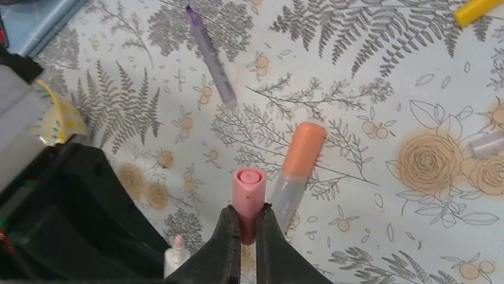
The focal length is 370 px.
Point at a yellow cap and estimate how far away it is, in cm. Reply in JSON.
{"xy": [481, 3], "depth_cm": 23.1}
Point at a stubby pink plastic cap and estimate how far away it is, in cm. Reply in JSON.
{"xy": [249, 186], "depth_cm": 13.3}
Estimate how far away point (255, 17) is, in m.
0.32
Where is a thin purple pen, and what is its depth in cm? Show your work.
Location: (211, 68)
Edges: (187, 6), (232, 107)
Span in pixels = sqrt((232 - 187)^2 + (107 - 6)^2) = 111 px
Real span ≈ 10.3 cm
Depth = focal length * real span / span in pixels = 370 * 10.3 / 111 = 34.3 cm
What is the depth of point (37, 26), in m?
0.44
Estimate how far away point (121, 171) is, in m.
0.40
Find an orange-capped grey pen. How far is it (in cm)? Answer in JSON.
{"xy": [293, 170], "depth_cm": 28.4}
